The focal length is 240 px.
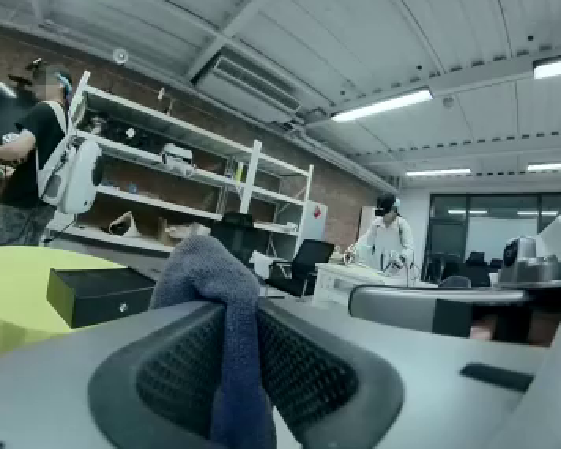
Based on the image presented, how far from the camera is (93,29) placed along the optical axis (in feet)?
6.26

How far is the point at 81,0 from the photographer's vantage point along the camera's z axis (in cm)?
141.7

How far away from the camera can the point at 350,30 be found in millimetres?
1962

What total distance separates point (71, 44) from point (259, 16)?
2.33 meters

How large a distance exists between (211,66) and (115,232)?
222.9cm

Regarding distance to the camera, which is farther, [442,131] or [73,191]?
[442,131]

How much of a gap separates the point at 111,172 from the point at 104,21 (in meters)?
1.99

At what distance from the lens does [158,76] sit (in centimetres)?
253.4

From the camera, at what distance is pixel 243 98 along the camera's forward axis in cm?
302.4

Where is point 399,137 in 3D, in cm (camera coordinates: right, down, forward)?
(234.9, -160.1, 430.9)

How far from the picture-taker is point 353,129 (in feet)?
14.12

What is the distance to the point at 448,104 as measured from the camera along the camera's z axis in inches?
108.59

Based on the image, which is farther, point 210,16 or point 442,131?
point 442,131

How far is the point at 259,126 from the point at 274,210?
1425mm

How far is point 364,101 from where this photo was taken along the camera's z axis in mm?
3128

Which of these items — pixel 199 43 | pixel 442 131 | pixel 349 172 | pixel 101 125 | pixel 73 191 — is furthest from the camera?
pixel 349 172

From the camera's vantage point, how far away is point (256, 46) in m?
2.36

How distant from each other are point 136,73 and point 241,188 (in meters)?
2.14

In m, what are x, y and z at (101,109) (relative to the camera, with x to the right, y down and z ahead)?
(-2.002, -1.257, 2.040)

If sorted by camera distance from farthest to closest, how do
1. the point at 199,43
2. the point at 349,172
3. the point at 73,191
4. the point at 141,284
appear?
the point at 349,172, the point at 199,43, the point at 73,191, the point at 141,284

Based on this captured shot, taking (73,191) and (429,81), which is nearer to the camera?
(73,191)

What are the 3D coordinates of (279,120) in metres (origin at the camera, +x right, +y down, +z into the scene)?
(0.017, -1.642, 3.581)

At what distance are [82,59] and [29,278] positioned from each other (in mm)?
3131
